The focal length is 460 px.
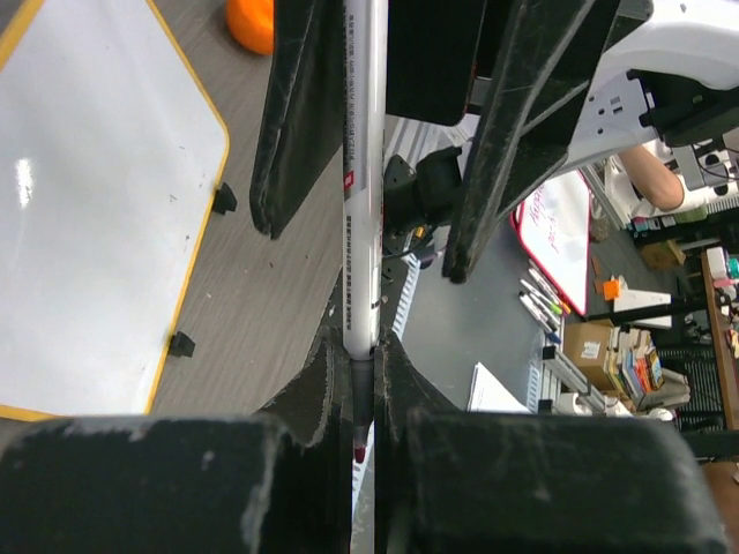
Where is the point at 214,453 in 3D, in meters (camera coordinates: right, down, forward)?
(-0.011, 0.012, 0.032)

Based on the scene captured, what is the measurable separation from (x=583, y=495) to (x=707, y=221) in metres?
6.39

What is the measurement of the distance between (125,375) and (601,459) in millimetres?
365

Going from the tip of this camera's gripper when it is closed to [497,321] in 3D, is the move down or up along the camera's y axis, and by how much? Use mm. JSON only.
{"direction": "down", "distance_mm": 57}

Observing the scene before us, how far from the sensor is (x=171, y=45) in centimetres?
36.4

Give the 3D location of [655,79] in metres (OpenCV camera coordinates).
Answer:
(0.261, -0.184, 0.410)

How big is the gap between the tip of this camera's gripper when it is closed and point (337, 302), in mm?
410

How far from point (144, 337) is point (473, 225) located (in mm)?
326

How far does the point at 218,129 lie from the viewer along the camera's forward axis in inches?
17.46

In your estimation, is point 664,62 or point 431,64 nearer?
point 431,64

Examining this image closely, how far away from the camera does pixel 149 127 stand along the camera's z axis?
13.54 inches

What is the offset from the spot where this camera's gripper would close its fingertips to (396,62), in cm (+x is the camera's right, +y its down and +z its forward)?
(1.2, -9.3, 0.7)

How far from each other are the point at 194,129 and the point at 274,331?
0.21 metres

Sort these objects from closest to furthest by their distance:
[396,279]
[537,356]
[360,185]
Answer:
1. [360,185]
2. [396,279]
3. [537,356]

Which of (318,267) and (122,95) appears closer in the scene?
(122,95)

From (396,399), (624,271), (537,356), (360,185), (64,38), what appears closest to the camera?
(396,399)

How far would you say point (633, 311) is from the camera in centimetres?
367.2

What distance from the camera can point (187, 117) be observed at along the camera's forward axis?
39.2 cm

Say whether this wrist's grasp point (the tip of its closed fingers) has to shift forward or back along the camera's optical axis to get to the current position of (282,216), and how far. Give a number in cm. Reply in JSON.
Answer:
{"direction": "back", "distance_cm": 3.0}

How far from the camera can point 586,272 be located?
1109mm

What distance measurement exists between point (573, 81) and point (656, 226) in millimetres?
6324

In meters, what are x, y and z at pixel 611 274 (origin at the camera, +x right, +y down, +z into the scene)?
(2.350, -0.053, 4.398)

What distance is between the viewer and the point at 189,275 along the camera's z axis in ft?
1.34

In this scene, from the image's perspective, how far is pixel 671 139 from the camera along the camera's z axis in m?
0.41

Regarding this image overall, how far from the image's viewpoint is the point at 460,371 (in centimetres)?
70.1

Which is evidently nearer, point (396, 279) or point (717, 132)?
point (717, 132)

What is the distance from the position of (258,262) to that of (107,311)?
0.19 metres
